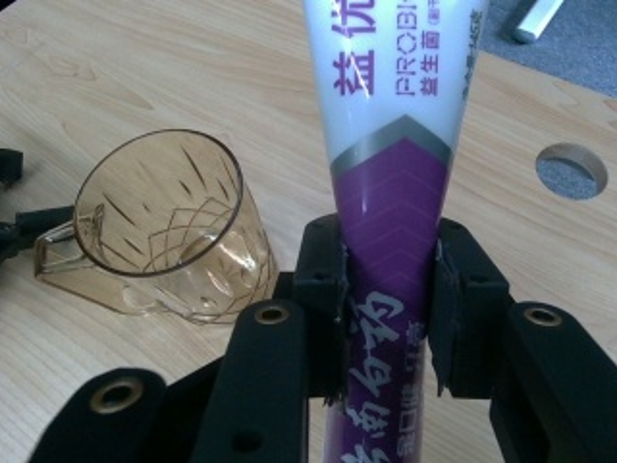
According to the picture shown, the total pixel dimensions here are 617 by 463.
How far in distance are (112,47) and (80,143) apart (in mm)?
113

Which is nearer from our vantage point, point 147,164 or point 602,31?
point 147,164

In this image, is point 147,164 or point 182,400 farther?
point 147,164

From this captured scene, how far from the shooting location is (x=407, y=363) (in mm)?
91

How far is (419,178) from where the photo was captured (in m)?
0.081

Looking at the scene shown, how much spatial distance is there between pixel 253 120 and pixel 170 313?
0.164 m

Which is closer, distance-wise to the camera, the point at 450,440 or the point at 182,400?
the point at 182,400

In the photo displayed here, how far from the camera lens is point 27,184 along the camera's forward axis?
33.8cm

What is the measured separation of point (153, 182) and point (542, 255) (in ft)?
0.797

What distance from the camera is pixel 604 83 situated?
1060 mm

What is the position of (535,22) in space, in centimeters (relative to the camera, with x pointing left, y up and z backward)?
(-65.2, 60.2, -115.1)

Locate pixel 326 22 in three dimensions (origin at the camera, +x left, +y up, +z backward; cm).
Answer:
(-0.3, 3.7, -7.4)

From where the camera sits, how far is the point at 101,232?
0.695 feet

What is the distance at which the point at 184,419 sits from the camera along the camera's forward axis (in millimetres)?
65

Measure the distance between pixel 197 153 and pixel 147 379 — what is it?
0.176 m

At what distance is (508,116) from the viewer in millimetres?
316

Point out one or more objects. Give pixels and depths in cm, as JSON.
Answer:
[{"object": "purple-and-white tube", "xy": [392, 145], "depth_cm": 7.9}]

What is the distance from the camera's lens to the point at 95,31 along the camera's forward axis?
1.367ft
